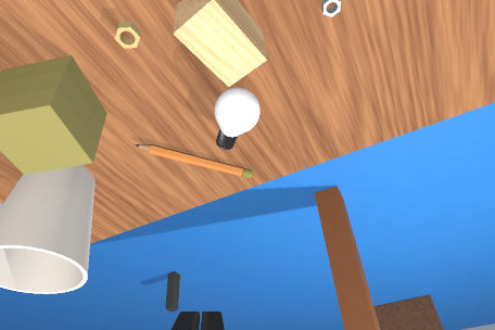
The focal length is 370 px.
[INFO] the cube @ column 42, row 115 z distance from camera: 20.2 cm
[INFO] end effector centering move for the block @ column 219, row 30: right 0.4 cm / up 7.6 cm
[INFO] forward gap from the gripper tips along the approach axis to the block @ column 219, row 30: 11.2 cm
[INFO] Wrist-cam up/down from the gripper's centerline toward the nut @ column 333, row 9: up
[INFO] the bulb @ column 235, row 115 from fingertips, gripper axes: right 1.1 cm / up 2.3 cm / forward 13.9 cm
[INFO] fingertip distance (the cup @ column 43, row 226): 17.5 cm
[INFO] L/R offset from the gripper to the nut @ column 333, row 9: right 6.8 cm
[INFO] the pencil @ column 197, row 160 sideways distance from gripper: left 2.0 cm
